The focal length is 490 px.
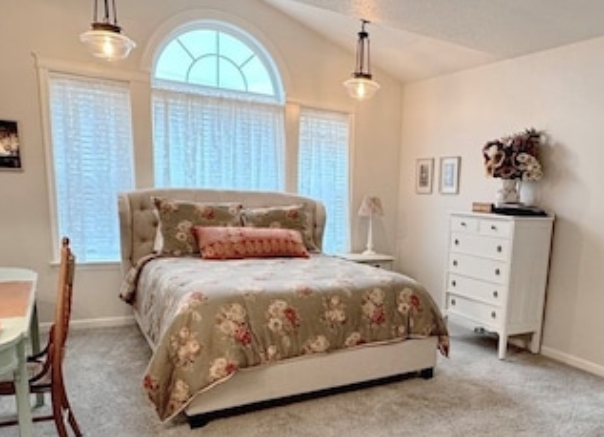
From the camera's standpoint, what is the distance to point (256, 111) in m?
5.01

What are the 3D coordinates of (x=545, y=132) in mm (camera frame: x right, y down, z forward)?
(1954, -680, 3685)

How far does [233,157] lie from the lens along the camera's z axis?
4971 millimetres

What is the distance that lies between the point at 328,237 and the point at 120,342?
227 centimetres

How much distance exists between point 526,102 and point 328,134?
2103mm

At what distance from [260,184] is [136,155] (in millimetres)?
1104

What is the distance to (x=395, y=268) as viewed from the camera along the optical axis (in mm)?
5645

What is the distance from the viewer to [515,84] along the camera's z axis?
4012mm

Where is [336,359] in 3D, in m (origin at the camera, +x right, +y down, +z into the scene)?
(0.22, 0.87, 2.90)

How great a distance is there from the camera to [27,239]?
4.43 m

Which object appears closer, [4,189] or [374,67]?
[4,189]

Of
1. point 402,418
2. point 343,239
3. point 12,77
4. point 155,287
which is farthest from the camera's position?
point 343,239

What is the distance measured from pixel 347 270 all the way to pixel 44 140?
267 cm

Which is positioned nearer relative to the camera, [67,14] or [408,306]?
[408,306]

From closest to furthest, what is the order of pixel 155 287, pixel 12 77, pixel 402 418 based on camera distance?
pixel 402 418 → pixel 155 287 → pixel 12 77

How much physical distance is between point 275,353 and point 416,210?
309 centimetres

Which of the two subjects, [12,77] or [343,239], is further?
[343,239]

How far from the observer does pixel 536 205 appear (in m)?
3.79

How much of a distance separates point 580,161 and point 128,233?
12.0ft

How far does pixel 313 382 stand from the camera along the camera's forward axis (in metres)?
2.85

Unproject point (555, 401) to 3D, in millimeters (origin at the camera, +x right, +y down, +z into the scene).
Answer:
(1596, 1151, 2729)

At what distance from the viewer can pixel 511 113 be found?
405 centimetres

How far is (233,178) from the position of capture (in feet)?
16.4
